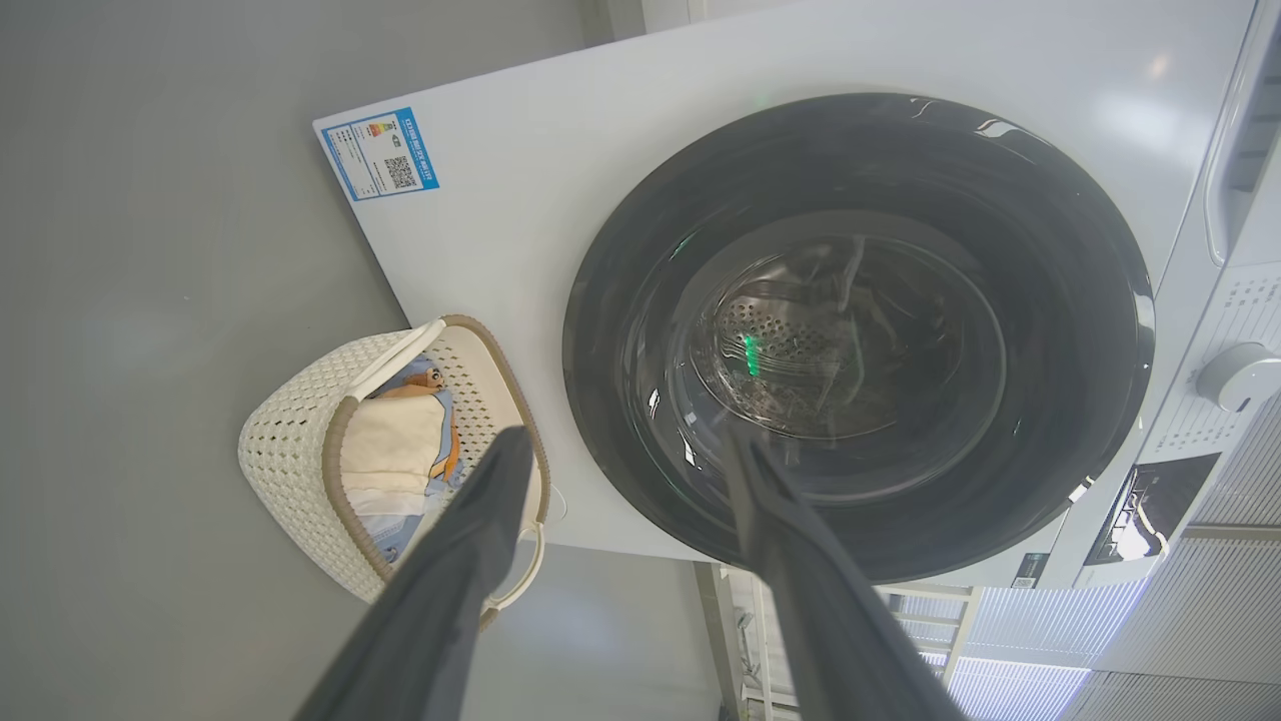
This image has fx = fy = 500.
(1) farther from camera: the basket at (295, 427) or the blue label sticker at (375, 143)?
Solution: The blue label sticker.
